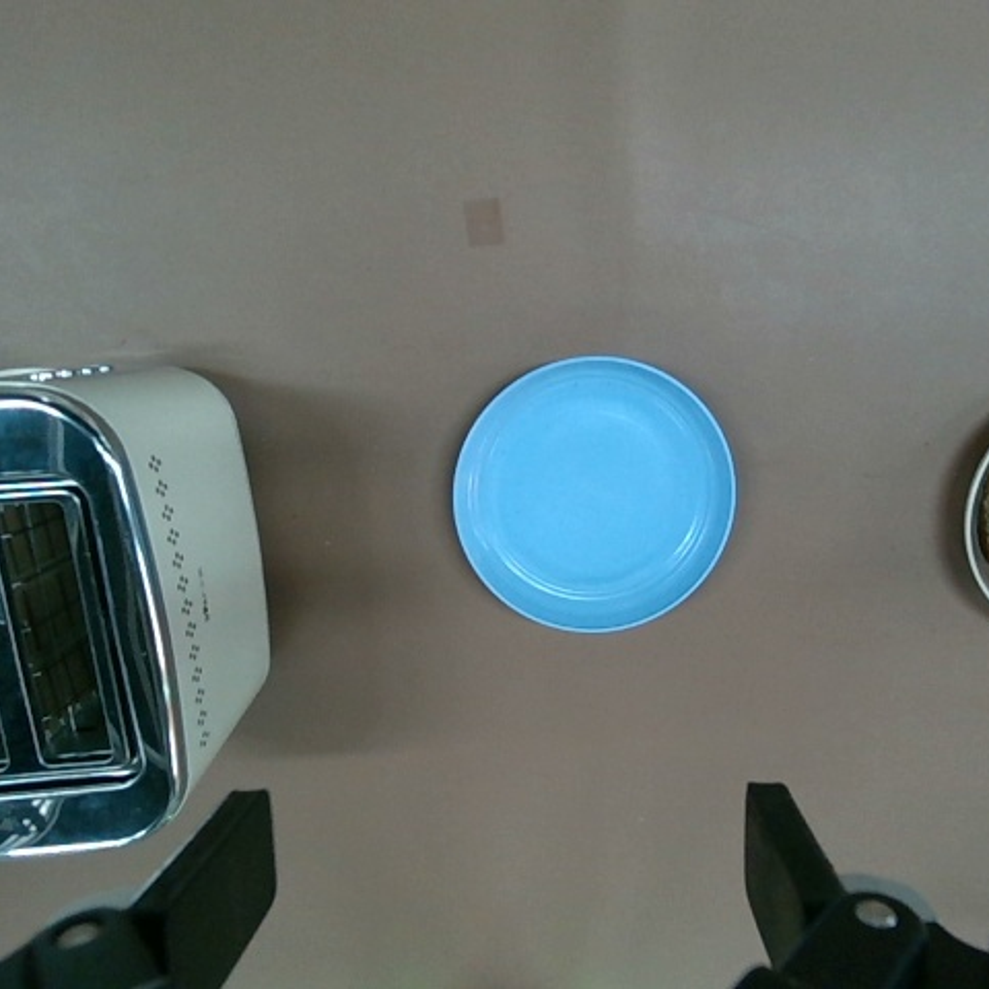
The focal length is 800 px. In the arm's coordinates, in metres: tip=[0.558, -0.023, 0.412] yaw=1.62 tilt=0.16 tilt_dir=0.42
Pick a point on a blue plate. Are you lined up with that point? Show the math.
Blue plate: at (592, 483)
Where the gripper would land: (514, 453)
Error right in the image ≈ 0.055 m
Error up in the image ≈ -0.023 m
Image right, in the arm's axes = (cos(yaw), sin(yaw)) = (cos(1.62), sin(1.62)) = (-0.049, 0.999)
Image up, in the arm's axes = (-sin(yaw), cos(yaw)) = (-0.999, -0.049)
Move = error right × image right + error up × image up = 0.055 × (-0.049, 0.999) + (-0.023) × (-0.999, -0.049) = (0.020, 0.056) m
Goal = tip + move = (0.558, -0.023) + (0.020, 0.056) = (0.578, 0.033) m
Length of the move = √(0.020² + 0.056²) = 0.059 m
Lined up (within 0.02 m)? 0.059 ≥ 0.02, so no
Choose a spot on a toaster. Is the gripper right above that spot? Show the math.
Toaster: at (15, 526)
Where the gripper would land: (514, 453)
Error right in the image ≈ -0.250 m
Error up in the image ≈ -0.001 m
Image right, in the arm's axes = (cos(yaw), sin(yaw)) = (cos(1.62), sin(1.62)) = (-0.049, 0.999)
Image up, in the arm's axes = (-sin(yaw), cos(yaw)) = (-0.999, -0.049)
Move = error right × image right + error up × image up = -0.250 × (-0.049, 0.999) + (-0.001) × (-0.999, -0.049) = (0.013, -0.250) m
Goal = tip + move = (0.558, -0.023) + (0.013, -0.250) = (0.571, -0.273) m
Length of the move = √(0.013² + (-0.250)²) = 0.250 m
Lined up (within 0.02 m)? 0.250 ≥ 0.02, so no
